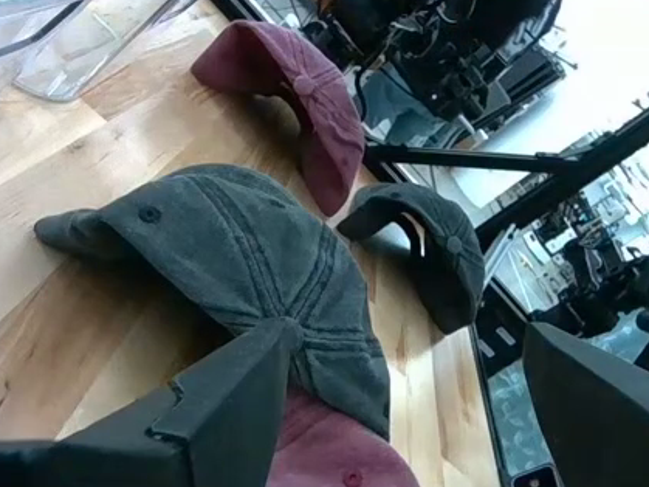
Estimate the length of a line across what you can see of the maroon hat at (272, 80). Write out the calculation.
True size ≈ 16.7 cm
Edge pixels: (224, 29), (356, 168)
Size in the image = √((356 - 224)² + (168 - 29)²) = 192 px
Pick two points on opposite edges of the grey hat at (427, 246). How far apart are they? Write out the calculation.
True size ≈ 16.6 cm
Edge pixels: (367, 188), (480, 297)
Size in the image = √((480 - 367)² + (297 - 188)²) = 157 px
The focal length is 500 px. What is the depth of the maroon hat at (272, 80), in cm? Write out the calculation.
Distance = focal length × true size / size in the image = 500 × 16.7 / 192 = 43.5 cm
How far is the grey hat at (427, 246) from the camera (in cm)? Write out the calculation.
Distance = focal length × true size / size in the image = 500 × 16.6 / 157 = 52.9 cm
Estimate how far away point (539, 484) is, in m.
0.462
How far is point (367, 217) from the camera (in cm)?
52.7
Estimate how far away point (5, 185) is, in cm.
23.7
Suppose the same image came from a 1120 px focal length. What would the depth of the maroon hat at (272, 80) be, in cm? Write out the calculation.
Distance = focal length × true size / size in the image = 1120 × 16.7 / 192 = 97.4 cm
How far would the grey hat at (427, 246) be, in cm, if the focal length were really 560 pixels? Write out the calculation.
Distance = focal length × true size / size in the image = 560 × 16.6 / 157 = 59.2 cm
